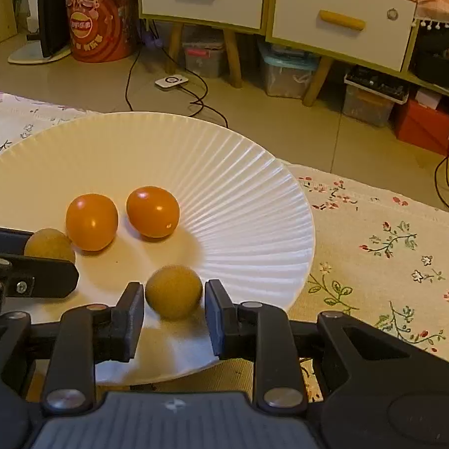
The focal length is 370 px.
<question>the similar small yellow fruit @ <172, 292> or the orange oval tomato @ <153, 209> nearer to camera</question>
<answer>similar small yellow fruit</answer>
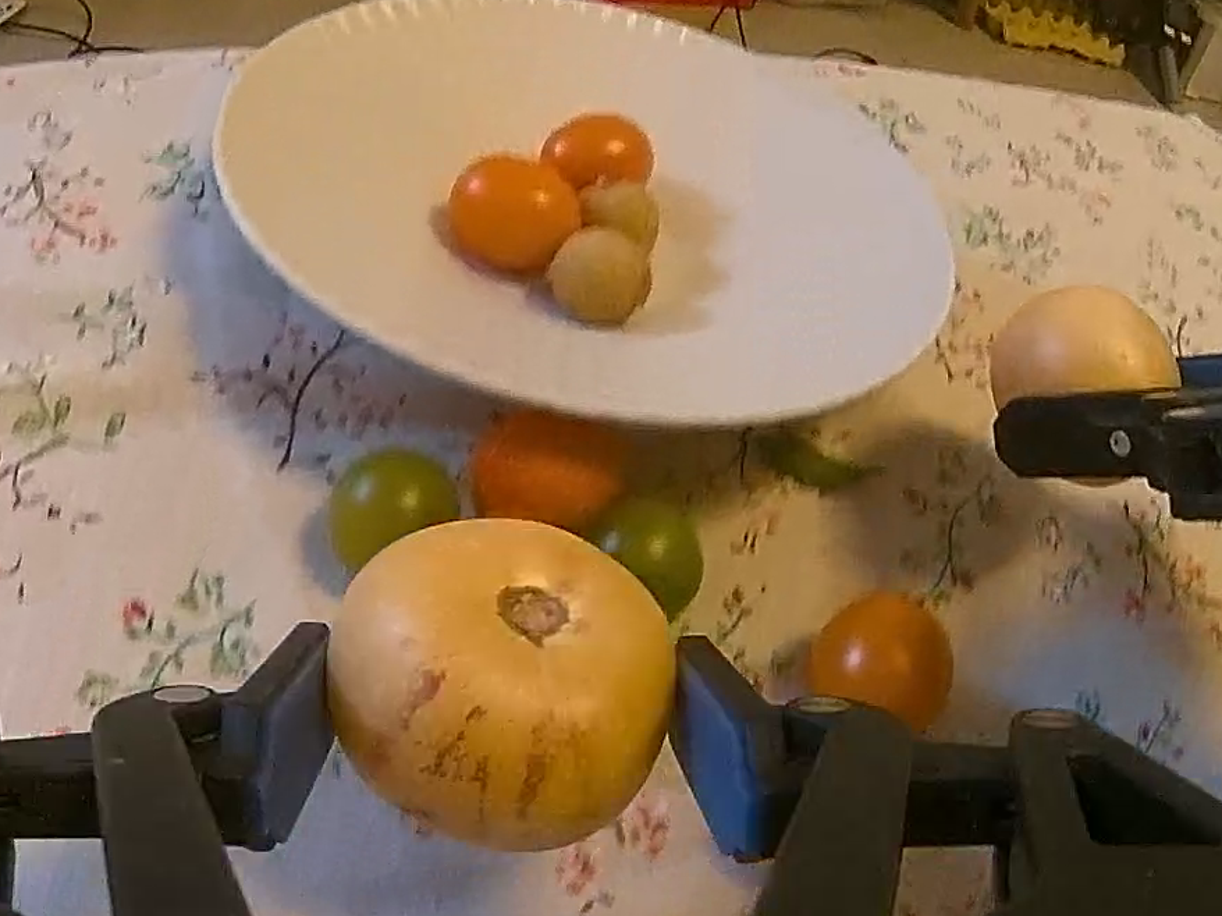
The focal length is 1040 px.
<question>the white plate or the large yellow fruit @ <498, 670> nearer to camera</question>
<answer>large yellow fruit</answer>
